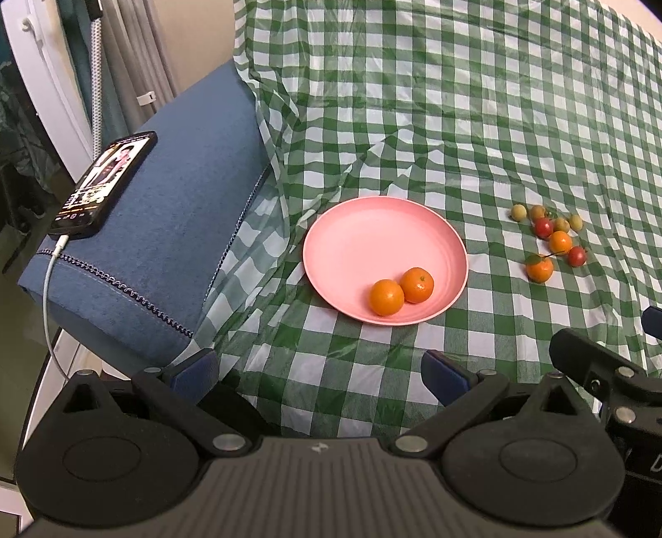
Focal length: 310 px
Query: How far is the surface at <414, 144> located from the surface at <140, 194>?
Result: Somewhere around 47.2cm.
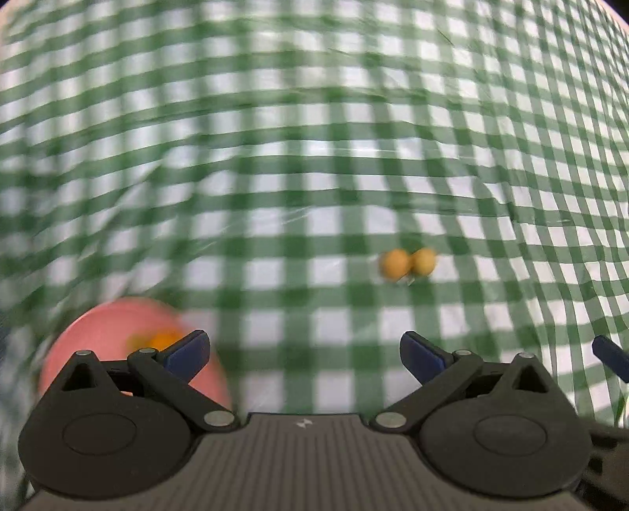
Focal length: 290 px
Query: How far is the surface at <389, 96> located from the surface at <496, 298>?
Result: Somewhere around 29.8cm.
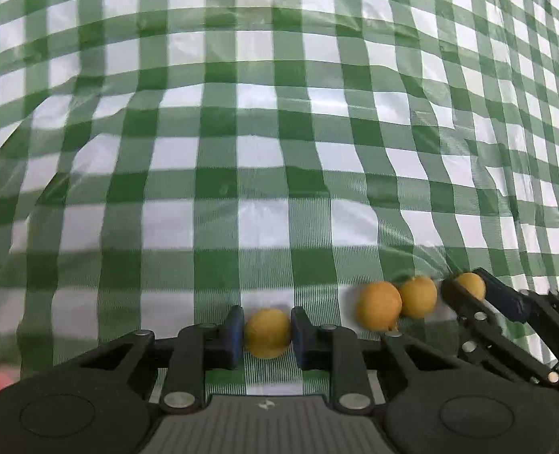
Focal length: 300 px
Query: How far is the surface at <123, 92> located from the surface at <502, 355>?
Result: Somewhere around 32.7cm.
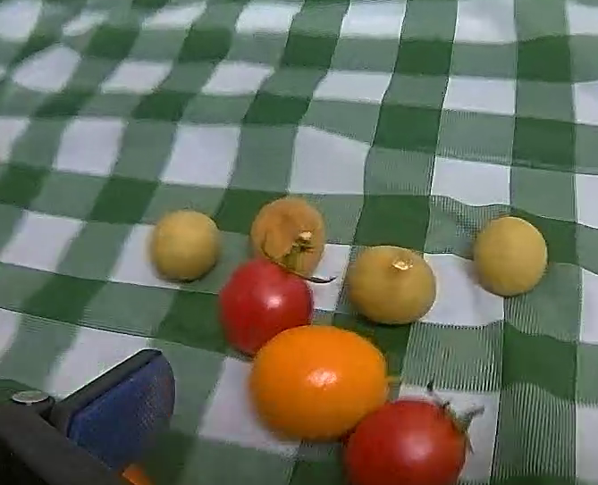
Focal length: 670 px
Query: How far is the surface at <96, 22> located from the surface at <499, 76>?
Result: Somewhere around 24.9cm.
